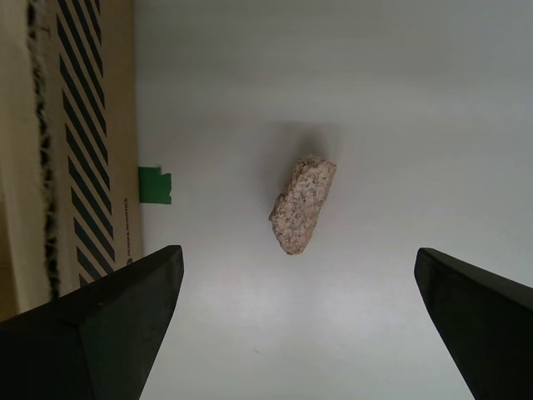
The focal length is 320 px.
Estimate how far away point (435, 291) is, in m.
0.10
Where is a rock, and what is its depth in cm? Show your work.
Pixel: (293, 217)
Edges: (282, 247), (318, 157)
Size in the image = √((318 - 282)² + (247 - 157)²) = 97 px
Actual size ≈ 6.1 cm
Depth = focal length × actual size / size in the image = 320 × 6.1 / 97 = 20.1 cm
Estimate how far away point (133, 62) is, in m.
0.21
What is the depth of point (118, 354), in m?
0.07
